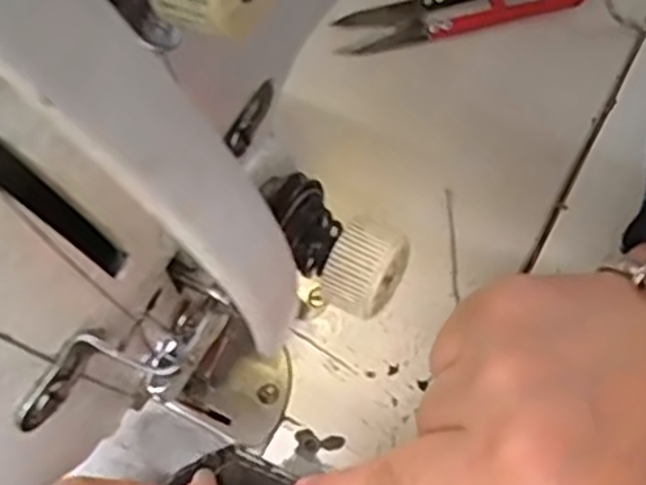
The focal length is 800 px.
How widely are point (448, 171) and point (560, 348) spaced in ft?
0.374

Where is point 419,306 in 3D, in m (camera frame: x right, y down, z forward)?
(0.036, 0.023, 0.290)

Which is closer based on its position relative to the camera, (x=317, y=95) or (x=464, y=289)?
(x=464, y=289)

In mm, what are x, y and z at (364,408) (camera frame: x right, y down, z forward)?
(15, 58, 280)

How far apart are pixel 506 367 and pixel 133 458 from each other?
0.148m

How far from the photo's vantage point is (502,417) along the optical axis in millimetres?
198

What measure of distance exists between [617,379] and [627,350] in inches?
0.41

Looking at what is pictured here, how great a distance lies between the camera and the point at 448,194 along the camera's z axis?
0.994 ft

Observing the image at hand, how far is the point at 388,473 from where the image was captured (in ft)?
0.764

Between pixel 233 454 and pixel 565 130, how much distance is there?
175 mm

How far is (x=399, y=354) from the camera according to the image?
0.937ft

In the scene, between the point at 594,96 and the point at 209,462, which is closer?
the point at 209,462

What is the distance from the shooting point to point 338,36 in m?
0.334

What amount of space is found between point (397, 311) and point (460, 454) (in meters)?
0.087

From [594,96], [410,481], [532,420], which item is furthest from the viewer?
[594,96]

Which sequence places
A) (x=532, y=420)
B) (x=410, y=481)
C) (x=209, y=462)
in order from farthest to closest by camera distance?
(x=209, y=462) → (x=410, y=481) → (x=532, y=420)

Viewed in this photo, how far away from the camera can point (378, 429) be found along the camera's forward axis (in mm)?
276

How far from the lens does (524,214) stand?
29.8 cm

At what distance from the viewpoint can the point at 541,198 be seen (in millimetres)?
300

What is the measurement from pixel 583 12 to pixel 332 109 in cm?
11.1

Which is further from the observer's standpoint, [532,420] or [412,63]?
[412,63]

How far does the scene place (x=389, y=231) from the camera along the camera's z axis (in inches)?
11.90

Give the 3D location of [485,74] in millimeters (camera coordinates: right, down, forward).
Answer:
(65, -68, 315)
